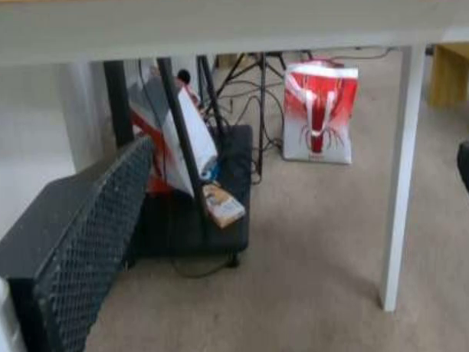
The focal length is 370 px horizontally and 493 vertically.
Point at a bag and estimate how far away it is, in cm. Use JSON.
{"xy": [320, 86], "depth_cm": 148.6}
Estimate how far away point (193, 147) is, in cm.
117.1
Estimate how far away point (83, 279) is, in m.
0.076
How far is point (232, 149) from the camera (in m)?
1.509
